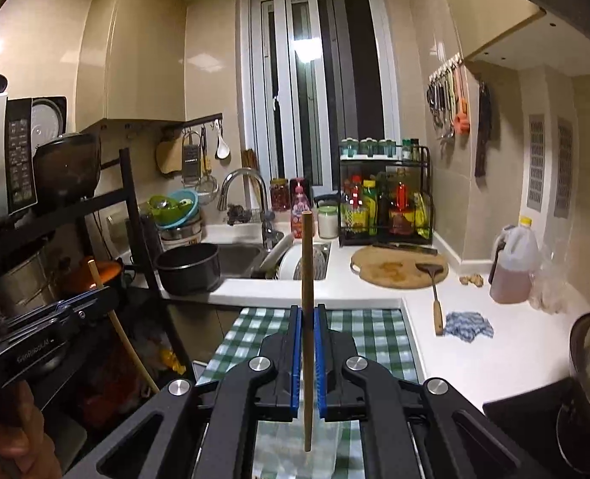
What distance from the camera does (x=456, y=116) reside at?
616mm

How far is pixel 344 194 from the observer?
1.089 metres

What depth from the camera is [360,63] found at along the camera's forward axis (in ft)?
3.424

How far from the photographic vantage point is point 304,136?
1.245m

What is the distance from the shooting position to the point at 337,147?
3.994 feet

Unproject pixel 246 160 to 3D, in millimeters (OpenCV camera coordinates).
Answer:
(-246, -401, 1256)

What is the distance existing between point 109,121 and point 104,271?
1.925ft

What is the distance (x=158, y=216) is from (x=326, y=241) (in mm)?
788

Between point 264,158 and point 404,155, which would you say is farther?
point 264,158

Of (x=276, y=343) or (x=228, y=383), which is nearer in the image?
(x=228, y=383)

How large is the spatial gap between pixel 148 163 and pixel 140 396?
1.140 metres

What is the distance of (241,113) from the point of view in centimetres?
119.5

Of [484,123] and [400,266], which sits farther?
[400,266]

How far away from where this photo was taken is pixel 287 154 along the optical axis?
1.290 meters

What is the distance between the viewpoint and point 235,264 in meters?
1.038

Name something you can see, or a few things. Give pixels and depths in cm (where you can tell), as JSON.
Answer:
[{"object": "green-and-white checked cloth", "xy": [375, 333], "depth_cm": 62.0}, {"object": "sink", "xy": [239, 257], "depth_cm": 111.7}, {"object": "blue rag", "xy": [468, 325], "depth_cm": 47.5}, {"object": "clear plastic bag", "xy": [328, 448]}, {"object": "round wooden cutting board", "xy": [392, 270], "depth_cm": 80.2}, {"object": "spatula", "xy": [434, 295], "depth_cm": 63.6}]

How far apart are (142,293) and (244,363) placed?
2.995 feet

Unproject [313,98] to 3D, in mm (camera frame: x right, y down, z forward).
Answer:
(87, -709, 1165)
